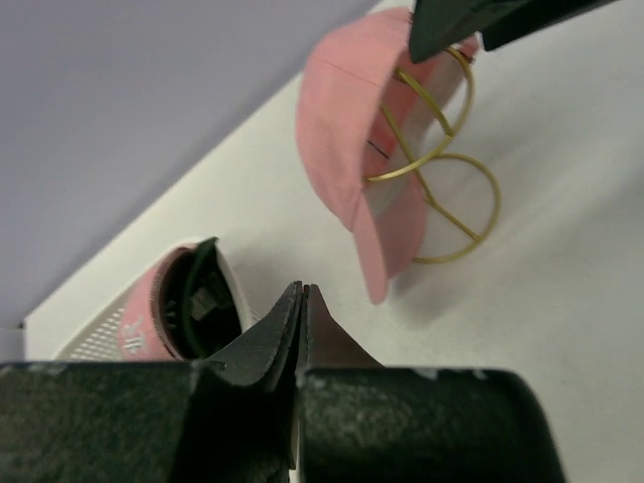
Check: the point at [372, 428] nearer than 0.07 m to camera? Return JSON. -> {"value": true}
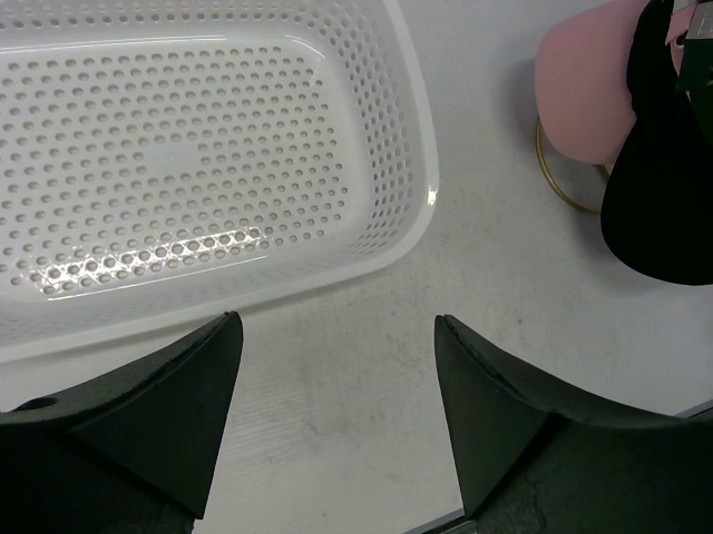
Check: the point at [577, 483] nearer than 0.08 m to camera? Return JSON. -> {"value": true}
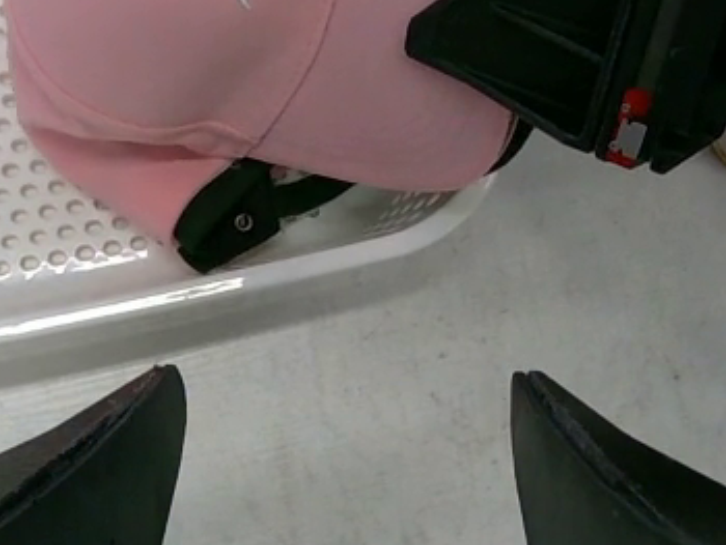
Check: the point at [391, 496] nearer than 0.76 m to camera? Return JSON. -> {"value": true}
